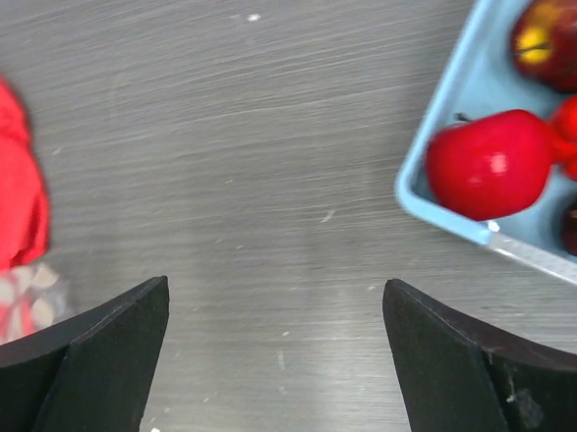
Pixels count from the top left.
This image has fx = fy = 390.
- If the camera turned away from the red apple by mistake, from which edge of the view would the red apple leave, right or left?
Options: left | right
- right
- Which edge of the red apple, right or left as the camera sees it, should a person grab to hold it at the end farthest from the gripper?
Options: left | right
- right
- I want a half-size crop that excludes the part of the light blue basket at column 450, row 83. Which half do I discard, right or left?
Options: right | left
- right
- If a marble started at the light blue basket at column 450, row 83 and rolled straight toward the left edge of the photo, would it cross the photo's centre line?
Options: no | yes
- yes
